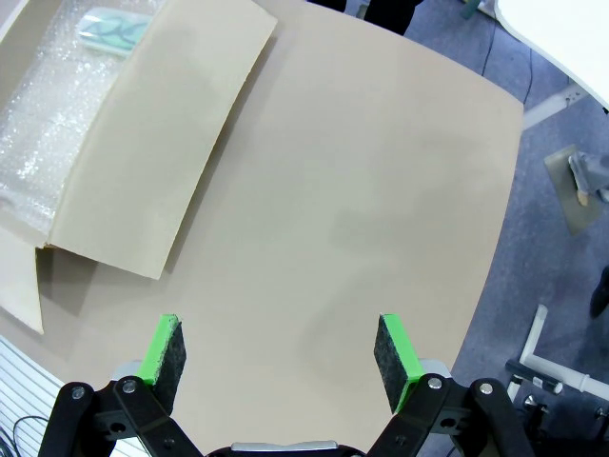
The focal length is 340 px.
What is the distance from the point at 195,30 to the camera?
31.2cm

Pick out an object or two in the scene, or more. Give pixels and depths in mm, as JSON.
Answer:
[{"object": "case", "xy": [109, 29], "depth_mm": 347}]

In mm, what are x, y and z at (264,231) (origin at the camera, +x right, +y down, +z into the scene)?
(-45, -3, 375)

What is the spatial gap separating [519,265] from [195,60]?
1.478m

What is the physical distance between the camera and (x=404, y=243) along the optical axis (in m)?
0.382

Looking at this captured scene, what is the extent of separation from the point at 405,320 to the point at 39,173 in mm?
502

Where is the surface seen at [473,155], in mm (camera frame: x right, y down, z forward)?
(213, -100, 394)

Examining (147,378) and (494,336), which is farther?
(494,336)

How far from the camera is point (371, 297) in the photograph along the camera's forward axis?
14.84 inches

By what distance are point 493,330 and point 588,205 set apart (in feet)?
2.845

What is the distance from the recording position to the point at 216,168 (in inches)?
14.80

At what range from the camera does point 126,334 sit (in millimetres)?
361

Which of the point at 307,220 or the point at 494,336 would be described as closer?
the point at 307,220

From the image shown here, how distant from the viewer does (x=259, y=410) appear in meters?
0.365

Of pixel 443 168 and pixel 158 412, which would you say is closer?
pixel 158 412

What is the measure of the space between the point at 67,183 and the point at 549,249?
5.650ft

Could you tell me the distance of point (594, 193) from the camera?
4.433ft

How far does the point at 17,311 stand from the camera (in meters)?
0.298
